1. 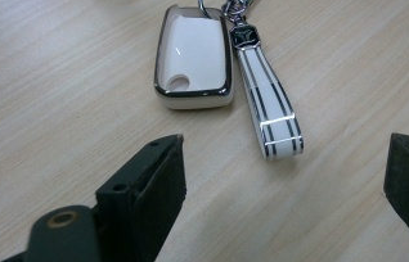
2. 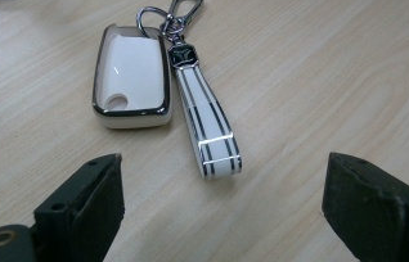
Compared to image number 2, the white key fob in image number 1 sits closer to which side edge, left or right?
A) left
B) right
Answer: B
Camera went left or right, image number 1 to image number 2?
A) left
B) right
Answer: B
